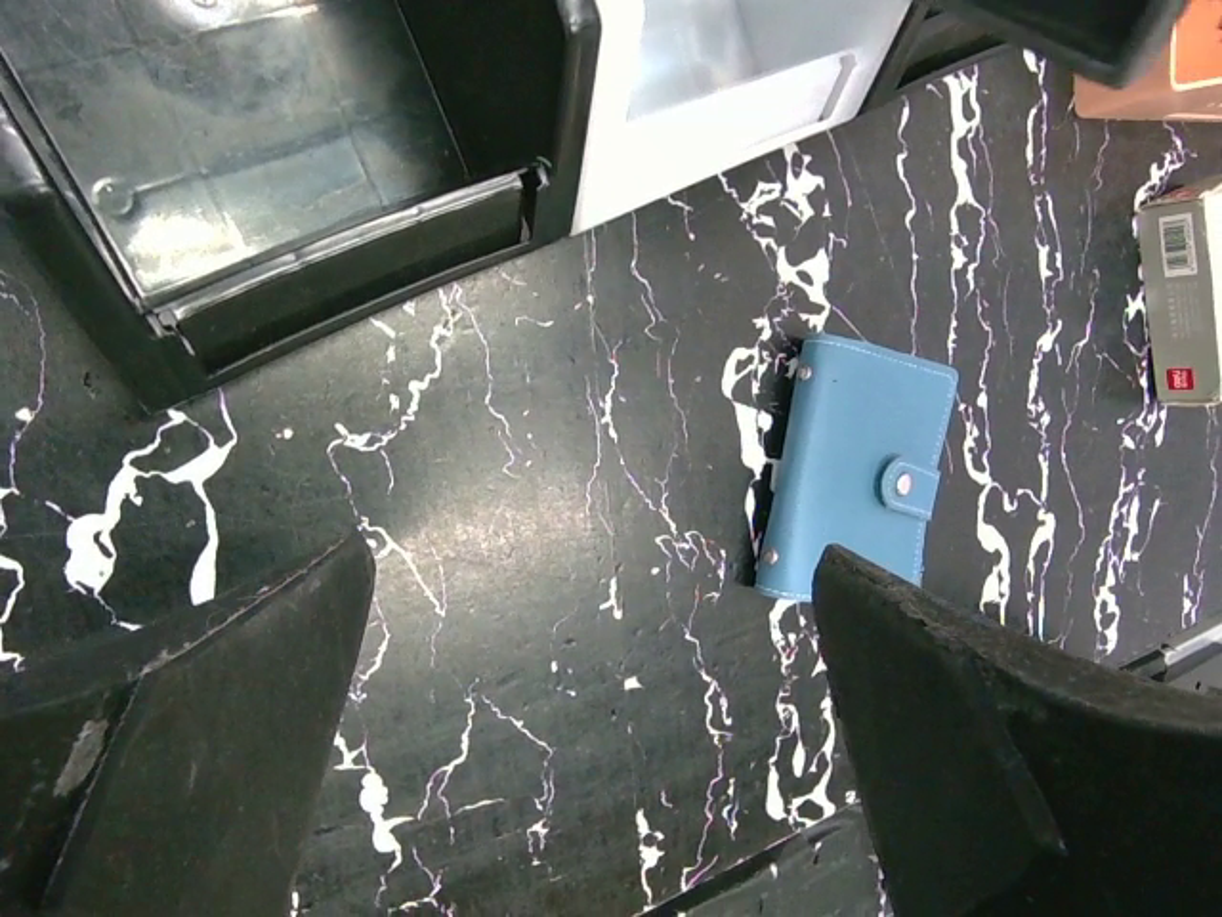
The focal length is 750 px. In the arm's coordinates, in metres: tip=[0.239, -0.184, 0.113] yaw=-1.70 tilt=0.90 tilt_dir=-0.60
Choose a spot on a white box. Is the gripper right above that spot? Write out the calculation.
White box: at (1184, 295)
Going straight down, the gripper lands at: (437, 495)
Gap right in the image ≈ 0.400 m
Gap up in the image ≈ 0.086 m
Image right, in the arm's axes = (cos(yaw), sin(yaw)) = (cos(-1.70), sin(-1.70)) = (-0.129, -0.992)
Image up, in the arm's axes = (-sin(yaw), cos(yaw)) = (0.992, -0.129)
Move = gap right * image right + gap up * image up = 0.400 * (-0.129, -0.992) + 0.086 * (0.992, -0.129) = (0.034, -0.408) m
Target = tip + move = (0.239, -0.184) + (0.034, -0.408) = (0.273, -0.592) m
Distance to move = sqrt(0.034^2 + (-0.408)^2) = 0.409 m
Lined up (within 0.02 m)? 0.409 >= 0.02, so no
